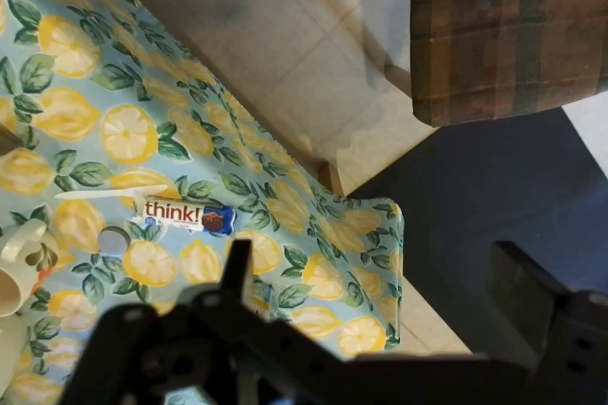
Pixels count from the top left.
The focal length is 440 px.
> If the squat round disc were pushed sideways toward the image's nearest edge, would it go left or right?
Left.
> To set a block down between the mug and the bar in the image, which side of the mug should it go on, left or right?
Right.
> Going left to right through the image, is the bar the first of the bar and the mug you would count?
No.
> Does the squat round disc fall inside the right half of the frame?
No.
